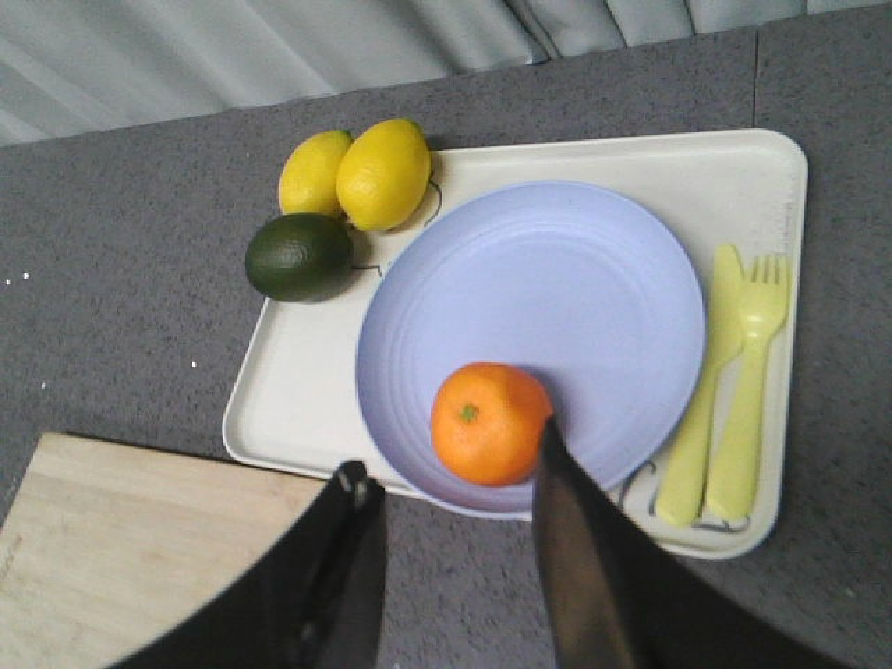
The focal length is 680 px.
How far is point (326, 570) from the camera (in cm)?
7.9
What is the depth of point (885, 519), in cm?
33.3
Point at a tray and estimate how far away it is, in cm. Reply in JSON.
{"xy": [722, 187], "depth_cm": 43.3}
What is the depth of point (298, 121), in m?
0.632
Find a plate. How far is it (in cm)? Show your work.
Location: (555, 279)
Edge pixels: (360, 402), (700, 290)
Size in pixels = sqrt((700 - 360)**2 + (402 - 290)**2) = 358 px
Physical size ~ 22.1 cm
Depth = focal length * physical size / size in pixels = 680 * 22.1 / 358 = 42.0 cm
